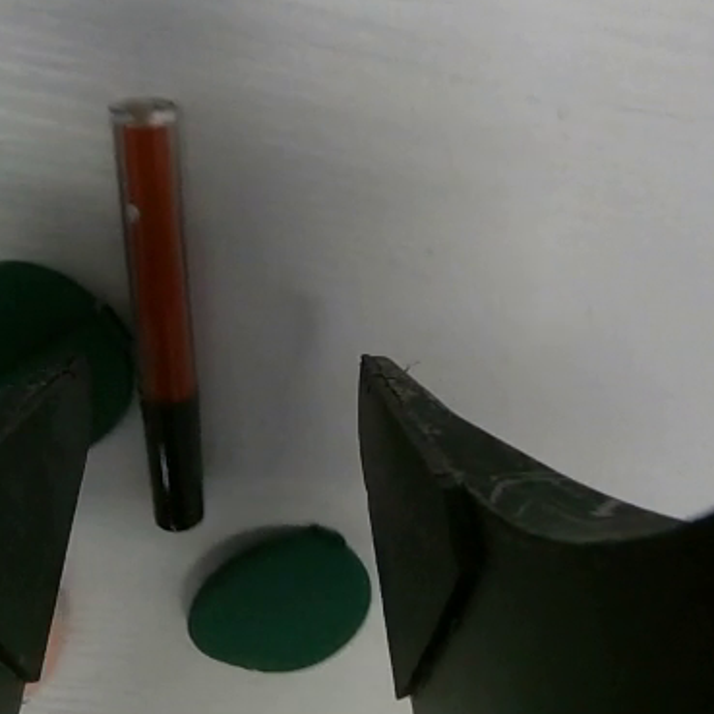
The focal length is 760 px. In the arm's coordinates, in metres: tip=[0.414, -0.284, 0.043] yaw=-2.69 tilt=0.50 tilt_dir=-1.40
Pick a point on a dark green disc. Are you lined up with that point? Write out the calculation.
Dark green disc: pixel (287, 602)
Going straight down, the gripper lands at: (208, 311)
Error right in the picture ≈ 0.019 m
Error up in the picture ≈ -0.089 m
Picture right, in the arm's axes = (cos(yaw), sin(yaw)) = (cos(-2.69), sin(-2.69)) = (-0.900, -0.436)
Picture up, in the arm's axes = (-sin(yaw), cos(yaw)) = (0.436, -0.900)
Move = error right * picture right + error up * picture up = 0.019 * (-0.900, -0.436) + (-0.089) * (0.436, -0.900) = (-0.056, 0.072) m
Target = tip + move = (0.414, -0.284) + (-0.056, 0.072) = (0.358, -0.212) m
Distance to move = sqrt((-0.056)^2 + 0.072^2) = 0.091 m
Lined up (within 0.02 m)? 0.091 >= 0.02, so no
